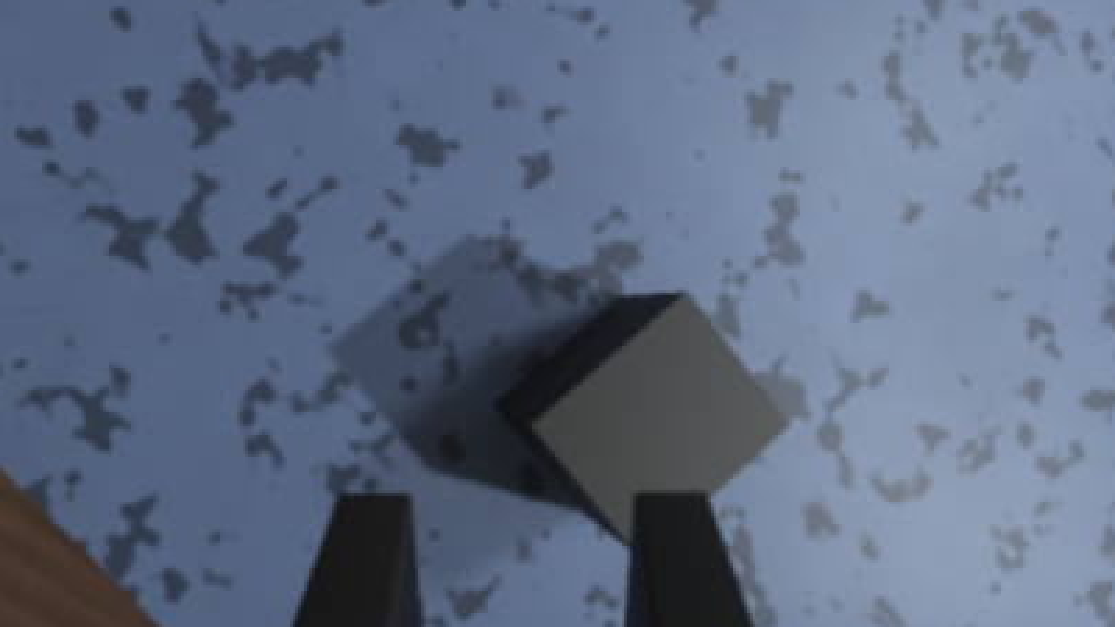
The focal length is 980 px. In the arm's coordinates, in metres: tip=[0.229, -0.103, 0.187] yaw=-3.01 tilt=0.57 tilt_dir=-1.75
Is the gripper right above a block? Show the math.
Block: pixel (642, 408)
Where the gripper would land: (419, 433)
Offset right in the picture ≈ 0.035 m
Offset up in the picture ≈ 0.007 m
Picture right, in the arm's axes = (cos(yaw), sin(yaw)) = (cos(-3.01), sin(-3.01)) = (-0.991, -0.131)
Picture up, in the arm's axes = (-sin(yaw), cos(yaw)) = (0.131, -0.991)
Move = offset right × picture right + offset up × picture up = 0.035 × (-0.991, -0.131) + 0.007 × (0.131, -0.991) = (-0.034, -0.012) m
Target = tip + move = (0.229, -0.103) + (-0.034, -0.012) = (0.195, -0.115) m
Distance to move = √((-0.034)² + (-0.012)²) = 0.036 m
Lined up (within 0.02 m)? 0.036 ≥ 0.02, so no
